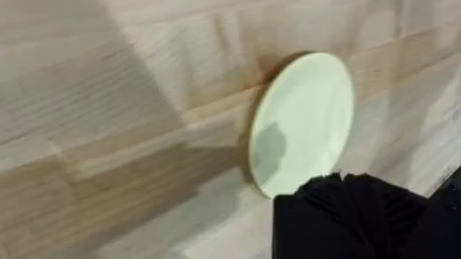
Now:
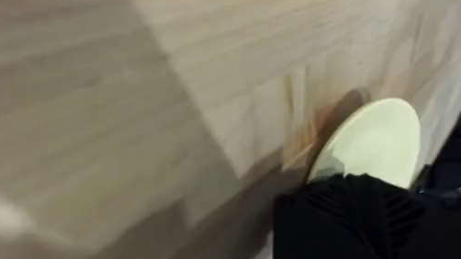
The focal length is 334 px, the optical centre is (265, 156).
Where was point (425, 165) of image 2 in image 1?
out of view
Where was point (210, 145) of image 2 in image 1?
[138, 55]
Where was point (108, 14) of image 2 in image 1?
out of view
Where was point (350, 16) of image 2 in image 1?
out of view
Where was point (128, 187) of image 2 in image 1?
[63, 66]
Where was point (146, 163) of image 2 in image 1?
[77, 52]
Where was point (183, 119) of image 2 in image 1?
[108, 27]
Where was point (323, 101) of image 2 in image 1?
[268, 49]
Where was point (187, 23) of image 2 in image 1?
out of view
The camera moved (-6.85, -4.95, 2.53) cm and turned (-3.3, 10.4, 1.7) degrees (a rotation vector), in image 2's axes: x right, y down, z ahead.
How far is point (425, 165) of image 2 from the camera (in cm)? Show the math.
In image 1: out of view, so can't triangulate
Estimated depth ≈ 69.5 cm
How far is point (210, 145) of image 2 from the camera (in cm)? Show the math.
In image 1: (138, 55)
Lens distortion: small
Without the rotation = (138, 55) rotated by (3.3, -10.4, -1.7) degrees = (55, 28)
Disparity in x = 55 - 210 = -155 px
Pixels from centre = 55 - 265 = -210 px
Depth = (focal length * move right - pixels from centre * move ahead) / disparity = (334 * (-6.85) - (-210) * 2.53) / (-155) = (-2287.9 - (-531.3)) / (-155) = -1756.6 / (-155) = 11.3 cm
